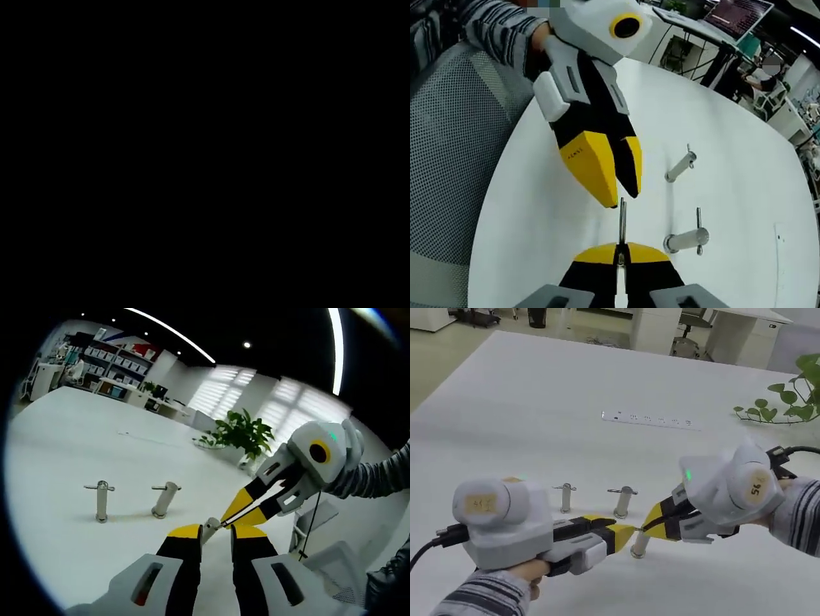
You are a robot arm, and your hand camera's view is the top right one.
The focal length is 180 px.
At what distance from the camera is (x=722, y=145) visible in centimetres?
34.2

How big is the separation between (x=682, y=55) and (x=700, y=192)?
2.527m

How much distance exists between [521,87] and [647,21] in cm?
25.1

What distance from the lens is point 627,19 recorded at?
0.351 ft

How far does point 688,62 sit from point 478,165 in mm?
2429

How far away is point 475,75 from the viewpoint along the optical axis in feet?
0.580

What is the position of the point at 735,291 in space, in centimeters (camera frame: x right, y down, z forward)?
(20.3, 22.0, 16.6)

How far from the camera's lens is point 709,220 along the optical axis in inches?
9.12

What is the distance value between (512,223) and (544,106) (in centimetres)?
14.8

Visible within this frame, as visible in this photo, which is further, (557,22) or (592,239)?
(592,239)

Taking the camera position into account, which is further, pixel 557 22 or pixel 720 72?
pixel 720 72

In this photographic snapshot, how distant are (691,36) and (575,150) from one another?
6.643ft

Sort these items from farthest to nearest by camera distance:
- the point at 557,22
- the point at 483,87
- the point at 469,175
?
1. the point at 483,87
2. the point at 469,175
3. the point at 557,22

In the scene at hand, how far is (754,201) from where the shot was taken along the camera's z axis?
27.9 centimetres

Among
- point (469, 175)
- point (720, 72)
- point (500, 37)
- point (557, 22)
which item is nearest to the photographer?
point (557, 22)

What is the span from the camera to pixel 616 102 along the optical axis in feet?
0.480

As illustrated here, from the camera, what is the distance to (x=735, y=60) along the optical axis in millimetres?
1564

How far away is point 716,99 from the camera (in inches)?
18.48

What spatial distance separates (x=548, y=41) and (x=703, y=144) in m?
0.323

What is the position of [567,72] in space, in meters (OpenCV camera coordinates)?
(-0.032, -0.056, 0.107)

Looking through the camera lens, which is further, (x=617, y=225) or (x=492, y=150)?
(x=492, y=150)

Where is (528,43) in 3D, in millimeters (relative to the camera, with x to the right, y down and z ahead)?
(-77, -102, 121)

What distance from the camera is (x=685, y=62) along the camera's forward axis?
200.3 centimetres
